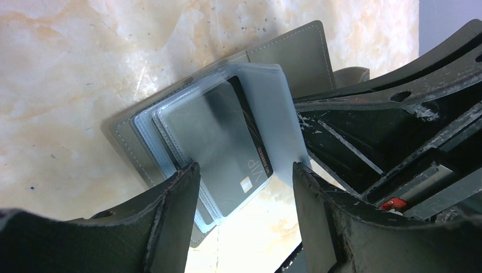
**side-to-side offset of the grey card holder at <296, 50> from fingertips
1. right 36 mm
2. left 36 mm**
1. right 36 mm

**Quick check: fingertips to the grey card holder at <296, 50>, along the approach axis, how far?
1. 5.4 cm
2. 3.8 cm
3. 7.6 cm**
3. 7.6 cm

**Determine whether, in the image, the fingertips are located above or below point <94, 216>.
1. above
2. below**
1. above

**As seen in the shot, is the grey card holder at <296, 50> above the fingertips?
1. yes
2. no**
1. yes

